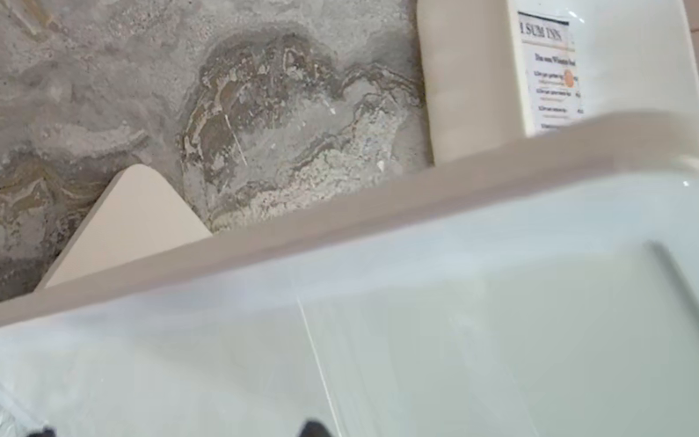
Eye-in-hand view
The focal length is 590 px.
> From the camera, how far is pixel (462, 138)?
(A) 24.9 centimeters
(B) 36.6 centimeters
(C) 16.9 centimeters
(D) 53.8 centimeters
(B) 36.6 centimeters
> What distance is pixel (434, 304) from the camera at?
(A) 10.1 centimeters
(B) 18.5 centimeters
(A) 10.1 centimeters
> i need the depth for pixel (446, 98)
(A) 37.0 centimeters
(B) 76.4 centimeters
(A) 37.0 centimeters
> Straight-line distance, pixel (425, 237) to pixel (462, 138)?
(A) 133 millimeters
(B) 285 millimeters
(B) 285 millimeters
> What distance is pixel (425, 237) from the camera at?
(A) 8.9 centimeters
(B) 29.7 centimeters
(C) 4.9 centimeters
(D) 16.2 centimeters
(A) 8.9 centimeters
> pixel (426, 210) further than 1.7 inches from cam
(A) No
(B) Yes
(B) Yes
